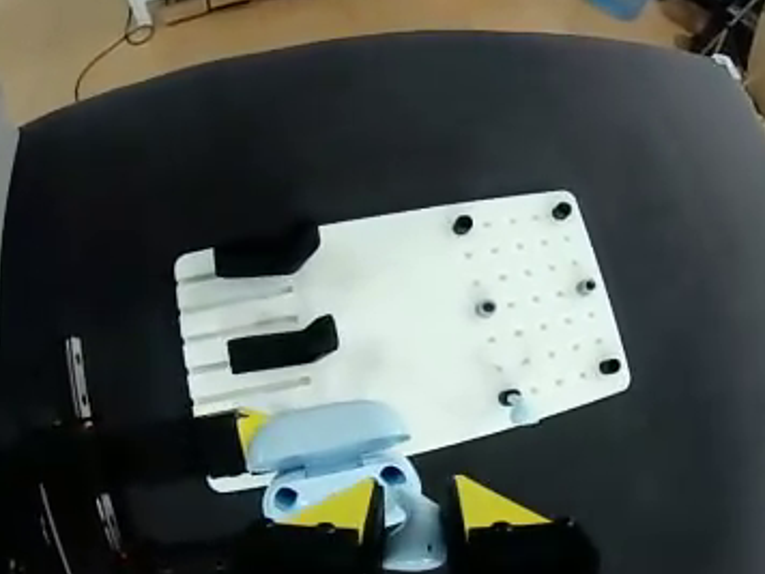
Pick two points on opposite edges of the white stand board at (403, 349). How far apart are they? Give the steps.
Physical size ≈ 15.6 cm
Endpoints: (377, 218), (423, 450)
Size in the image = sqrt((423 - 377)^2 + (450 - 218)^2) = 237 px
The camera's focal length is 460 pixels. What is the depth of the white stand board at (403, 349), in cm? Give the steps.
Depth = focal length * physical size / size in the image = 460 * 15.6 / 237 = 30.3 cm
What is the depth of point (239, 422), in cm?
13.2
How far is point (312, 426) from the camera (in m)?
0.123
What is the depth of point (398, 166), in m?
0.322
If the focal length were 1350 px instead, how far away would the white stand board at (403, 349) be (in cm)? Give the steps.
Depth = focal length * physical size / size in the image = 1350 * 15.6 / 237 = 88.9 cm
